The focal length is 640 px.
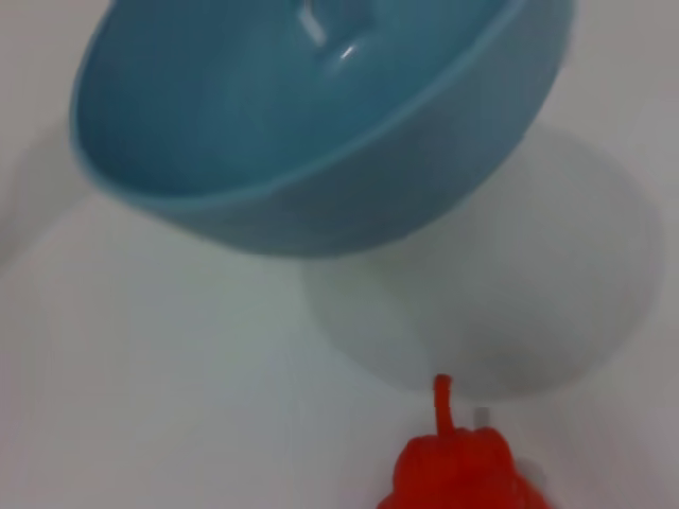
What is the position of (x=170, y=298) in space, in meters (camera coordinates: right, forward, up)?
(-0.086, 0.315, -0.021)

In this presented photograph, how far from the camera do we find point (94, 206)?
1.161 ft

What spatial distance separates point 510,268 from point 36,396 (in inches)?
8.85

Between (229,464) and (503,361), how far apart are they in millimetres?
123

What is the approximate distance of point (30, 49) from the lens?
438mm

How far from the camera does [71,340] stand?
0.309 m

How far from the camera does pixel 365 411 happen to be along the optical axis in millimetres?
271

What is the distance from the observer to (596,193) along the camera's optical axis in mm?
317

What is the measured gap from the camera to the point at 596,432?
254 mm

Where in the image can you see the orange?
[462,478]

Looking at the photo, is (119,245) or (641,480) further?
(119,245)

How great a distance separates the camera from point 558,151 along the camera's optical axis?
33.4 cm

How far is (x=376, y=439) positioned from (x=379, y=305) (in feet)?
0.204

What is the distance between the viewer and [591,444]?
0.826 feet

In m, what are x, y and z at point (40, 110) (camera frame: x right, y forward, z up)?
(-0.190, 0.403, 0.090)

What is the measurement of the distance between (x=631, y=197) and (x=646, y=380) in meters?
0.095
